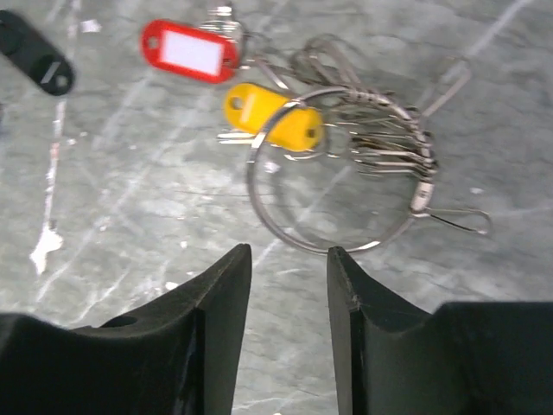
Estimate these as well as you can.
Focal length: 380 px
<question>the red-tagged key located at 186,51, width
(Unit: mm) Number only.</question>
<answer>22</answer>
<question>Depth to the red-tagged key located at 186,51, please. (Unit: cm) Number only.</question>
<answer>17</answer>
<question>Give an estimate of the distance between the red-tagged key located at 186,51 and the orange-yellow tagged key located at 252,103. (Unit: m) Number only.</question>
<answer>0.04</answer>
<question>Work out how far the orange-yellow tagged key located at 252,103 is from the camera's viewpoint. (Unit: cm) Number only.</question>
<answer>17</answer>
